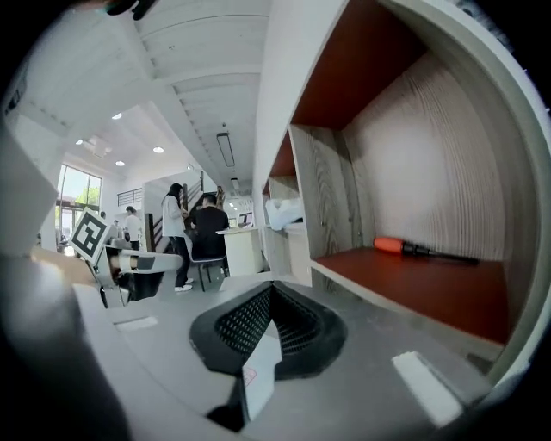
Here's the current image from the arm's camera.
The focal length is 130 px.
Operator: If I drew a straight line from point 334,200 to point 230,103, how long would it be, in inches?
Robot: Roughly 87.8 inches in a straight line.
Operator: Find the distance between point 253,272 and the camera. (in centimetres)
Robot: 137.0 centimetres or so.
